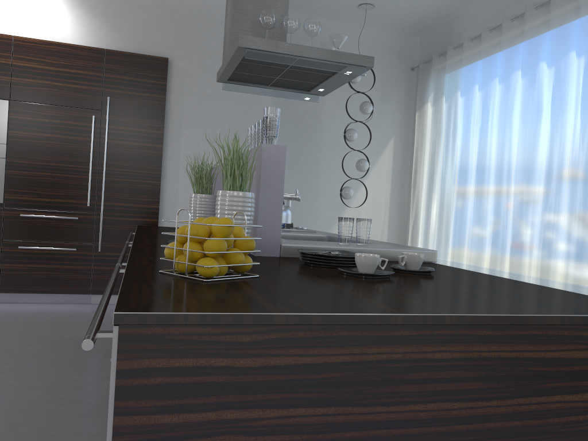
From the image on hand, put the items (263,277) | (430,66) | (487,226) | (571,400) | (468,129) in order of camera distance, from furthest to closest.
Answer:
(430,66) > (468,129) > (487,226) > (263,277) > (571,400)

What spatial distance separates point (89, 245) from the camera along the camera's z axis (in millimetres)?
4963

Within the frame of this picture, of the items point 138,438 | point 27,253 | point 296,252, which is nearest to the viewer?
point 138,438

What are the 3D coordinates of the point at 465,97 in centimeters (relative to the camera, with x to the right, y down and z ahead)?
(191, -137, 567)

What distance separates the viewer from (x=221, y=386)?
2.95 ft

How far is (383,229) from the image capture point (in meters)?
6.87

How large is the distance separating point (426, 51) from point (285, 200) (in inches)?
107

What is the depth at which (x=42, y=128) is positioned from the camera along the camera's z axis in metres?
4.81

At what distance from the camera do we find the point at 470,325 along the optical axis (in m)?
1.04

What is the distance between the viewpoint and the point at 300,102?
255 inches

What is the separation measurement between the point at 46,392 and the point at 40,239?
2518mm

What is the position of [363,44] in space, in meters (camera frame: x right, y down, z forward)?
(0.92, -2.31, 6.69)

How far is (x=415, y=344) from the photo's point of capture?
1.01 metres

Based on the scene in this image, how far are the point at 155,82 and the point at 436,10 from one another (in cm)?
336

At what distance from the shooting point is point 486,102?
534 centimetres

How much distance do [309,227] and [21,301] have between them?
3.36 m

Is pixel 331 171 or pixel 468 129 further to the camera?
pixel 331 171

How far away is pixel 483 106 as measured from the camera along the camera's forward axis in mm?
5354

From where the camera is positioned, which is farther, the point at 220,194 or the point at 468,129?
the point at 468,129

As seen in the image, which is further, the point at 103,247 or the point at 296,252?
the point at 103,247

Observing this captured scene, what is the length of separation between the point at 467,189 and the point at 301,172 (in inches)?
80.5

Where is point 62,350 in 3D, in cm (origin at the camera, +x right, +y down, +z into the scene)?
(-156, 88, 345)

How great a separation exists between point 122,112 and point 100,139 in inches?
13.3
